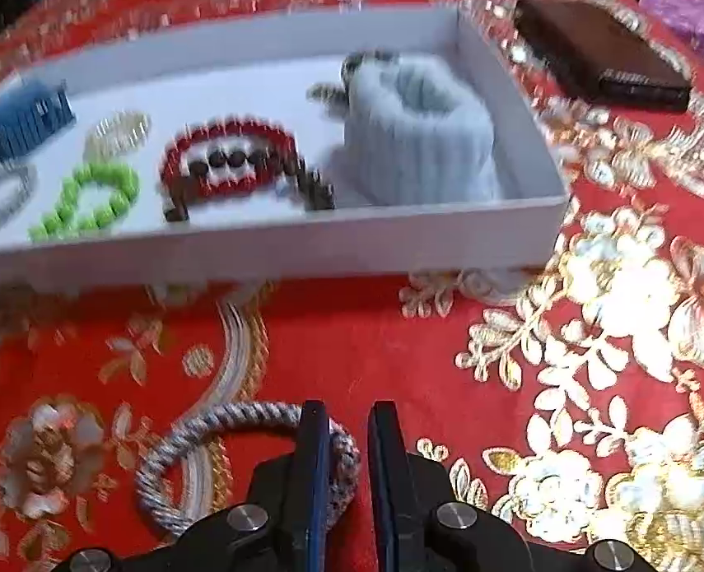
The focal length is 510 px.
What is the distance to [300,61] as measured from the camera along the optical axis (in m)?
0.318

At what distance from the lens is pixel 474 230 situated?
17.1cm

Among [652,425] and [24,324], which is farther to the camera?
[24,324]

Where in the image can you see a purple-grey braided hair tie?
(201, 436)

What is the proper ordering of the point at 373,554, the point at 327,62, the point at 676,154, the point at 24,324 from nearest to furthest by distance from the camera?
1. the point at 373,554
2. the point at 24,324
3. the point at 676,154
4. the point at 327,62

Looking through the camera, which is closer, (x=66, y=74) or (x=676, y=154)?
(x=676, y=154)

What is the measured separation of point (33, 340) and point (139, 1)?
1.657 ft

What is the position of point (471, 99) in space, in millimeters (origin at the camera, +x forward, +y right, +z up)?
(181, 46, 71)

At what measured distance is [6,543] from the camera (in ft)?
0.407

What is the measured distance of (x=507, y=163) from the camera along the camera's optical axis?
22.7cm

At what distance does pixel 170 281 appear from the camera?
0.191 m

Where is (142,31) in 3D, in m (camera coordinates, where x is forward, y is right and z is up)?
(0.417, -0.200, 0.247)

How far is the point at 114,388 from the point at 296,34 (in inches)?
10.17

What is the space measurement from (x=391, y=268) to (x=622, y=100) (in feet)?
0.677

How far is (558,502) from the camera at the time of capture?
13.1 centimetres

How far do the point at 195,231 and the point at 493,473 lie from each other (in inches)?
4.86

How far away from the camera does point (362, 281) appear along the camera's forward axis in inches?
7.50

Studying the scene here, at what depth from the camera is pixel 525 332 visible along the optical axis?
0.560ft
